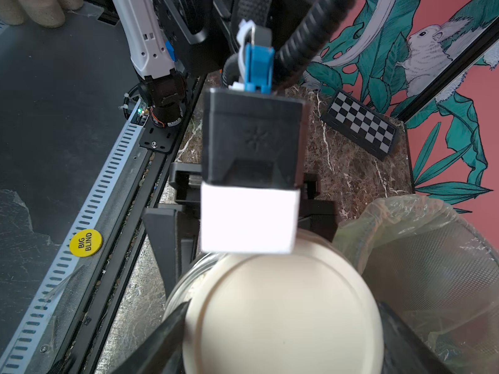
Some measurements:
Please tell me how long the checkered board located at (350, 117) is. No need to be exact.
Approximately 23 cm.

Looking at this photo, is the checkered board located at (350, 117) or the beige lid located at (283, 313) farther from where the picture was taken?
The checkered board.

